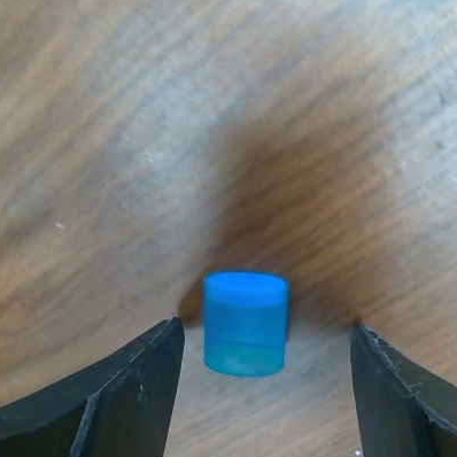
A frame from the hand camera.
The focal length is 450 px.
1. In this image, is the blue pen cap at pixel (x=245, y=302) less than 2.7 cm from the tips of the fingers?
Yes.
